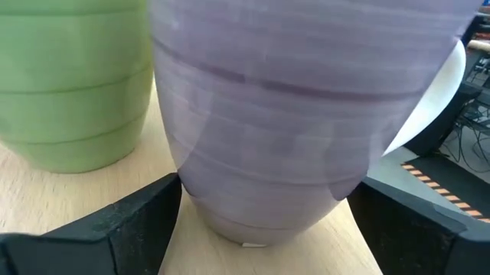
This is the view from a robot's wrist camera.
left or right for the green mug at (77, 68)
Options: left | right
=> left
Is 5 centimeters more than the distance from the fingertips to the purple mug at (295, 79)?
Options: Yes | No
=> No
